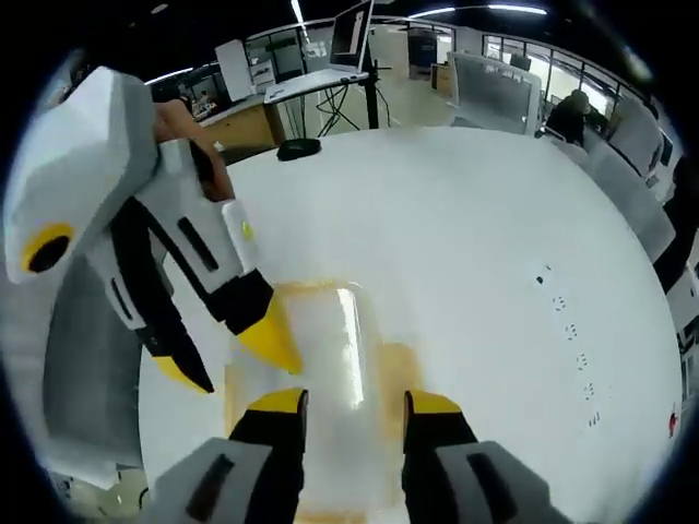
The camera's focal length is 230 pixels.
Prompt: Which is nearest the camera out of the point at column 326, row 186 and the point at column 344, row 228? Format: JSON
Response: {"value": "point at column 344, row 228"}

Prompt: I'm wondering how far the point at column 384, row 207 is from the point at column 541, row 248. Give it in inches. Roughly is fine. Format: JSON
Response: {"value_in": 9}

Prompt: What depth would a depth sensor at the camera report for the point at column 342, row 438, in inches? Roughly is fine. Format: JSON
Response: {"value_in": 7}

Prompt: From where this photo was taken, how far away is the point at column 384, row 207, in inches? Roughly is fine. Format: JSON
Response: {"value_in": 12}

